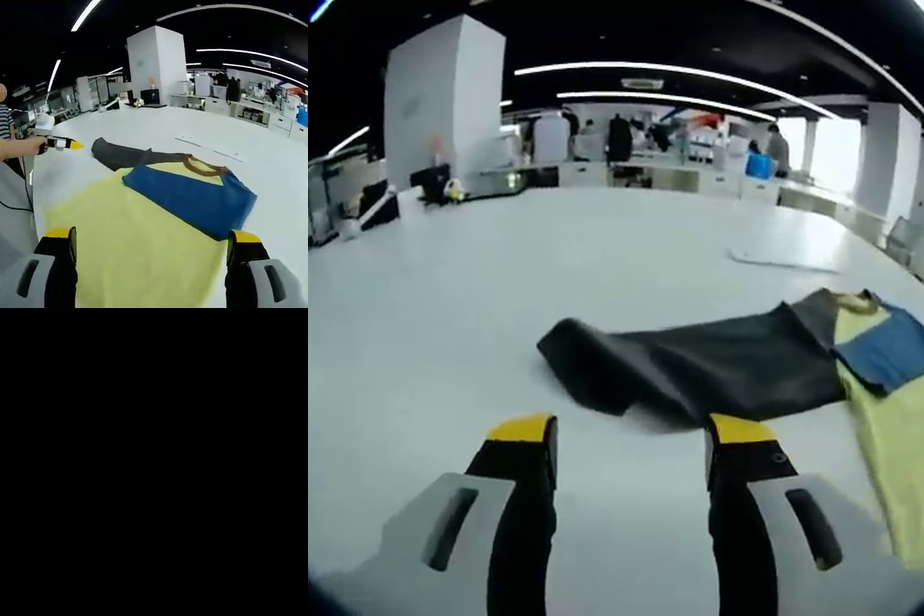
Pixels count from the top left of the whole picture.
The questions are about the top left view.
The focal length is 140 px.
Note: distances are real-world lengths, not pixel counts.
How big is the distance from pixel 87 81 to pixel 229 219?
651.9 centimetres

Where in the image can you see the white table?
[286, 192]

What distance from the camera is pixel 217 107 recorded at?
2073mm

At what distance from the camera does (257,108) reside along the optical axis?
5.260ft

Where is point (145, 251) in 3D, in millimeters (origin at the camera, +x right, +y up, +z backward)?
(-13, -153, -175)

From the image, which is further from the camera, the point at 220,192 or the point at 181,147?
the point at 181,147

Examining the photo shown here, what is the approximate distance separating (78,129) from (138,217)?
91.1 centimetres

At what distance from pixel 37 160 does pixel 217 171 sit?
2.667 feet

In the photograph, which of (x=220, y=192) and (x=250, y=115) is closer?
(x=220, y=192)

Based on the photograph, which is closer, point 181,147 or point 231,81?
point 181,147

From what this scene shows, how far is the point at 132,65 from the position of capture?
2914 mm

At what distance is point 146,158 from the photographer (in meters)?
0.418

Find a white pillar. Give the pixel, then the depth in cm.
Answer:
(155, 64), 251.3 cm

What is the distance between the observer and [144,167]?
1.235ft

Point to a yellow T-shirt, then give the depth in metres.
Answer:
[132,237], 0.199 metres

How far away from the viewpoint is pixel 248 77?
4418mm

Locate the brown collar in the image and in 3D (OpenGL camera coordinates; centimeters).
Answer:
[200,166], at (12.8, -3.2, -36.3)

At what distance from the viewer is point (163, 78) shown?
263.2 centimetres

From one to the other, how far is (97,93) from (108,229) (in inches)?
249.54

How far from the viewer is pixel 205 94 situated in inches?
86.90

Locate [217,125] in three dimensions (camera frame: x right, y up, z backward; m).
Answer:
(0.357, 0.166, -0.694)

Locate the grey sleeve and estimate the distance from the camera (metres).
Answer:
[119, 154], 0.463 metres
